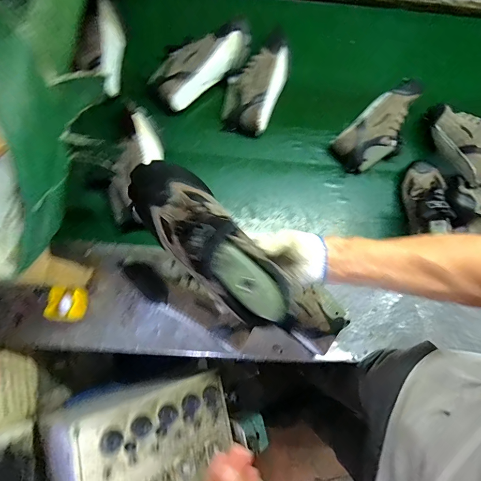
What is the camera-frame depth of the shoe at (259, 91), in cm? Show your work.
Opposite edges: (277, 33), (234, 132)
Actual span across the line of sight: about 28.0 cm
Span in pixels = sqrt((277 - 234)^2 + (132 - 33)^2) = 108 px
Focal length: about 330 px
Distance = focal length * actual span / span in pixels = 330 * 28.0 / 108 = 85.6 cm
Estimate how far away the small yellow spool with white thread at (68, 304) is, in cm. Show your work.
Opposite edges: (46, 304), (88, 304)
Actual span across the line of sight: about 8.6 cm
Span in pixels = 88 - 46 = 42 px
Distance = focal length * actual span / span in pixels = 330 * 8.6 / 42 = 67.6 cm
